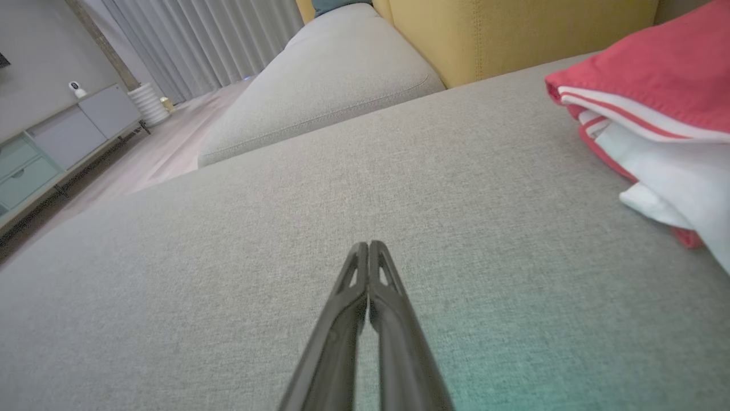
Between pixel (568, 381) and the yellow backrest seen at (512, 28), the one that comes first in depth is pixel (568, 381).
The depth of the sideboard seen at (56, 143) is 183.5 cm.
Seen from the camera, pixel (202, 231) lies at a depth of 25.1 cm.
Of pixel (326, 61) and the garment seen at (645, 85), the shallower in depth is the garment seen at (645, 85).
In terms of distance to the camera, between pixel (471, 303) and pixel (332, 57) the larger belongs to pixel (332, 57).
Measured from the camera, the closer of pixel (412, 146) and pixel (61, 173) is pixel (412, 146).
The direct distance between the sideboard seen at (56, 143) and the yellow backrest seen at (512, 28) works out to 276.6 cm.
